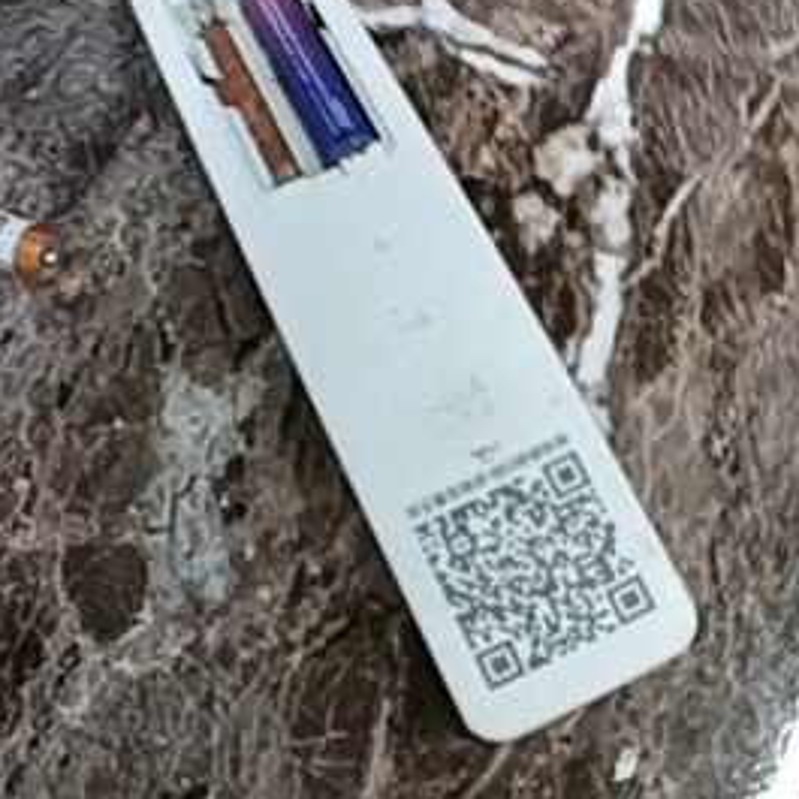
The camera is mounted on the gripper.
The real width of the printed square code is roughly 24 millimetres.
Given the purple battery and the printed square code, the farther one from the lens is the purple battery.
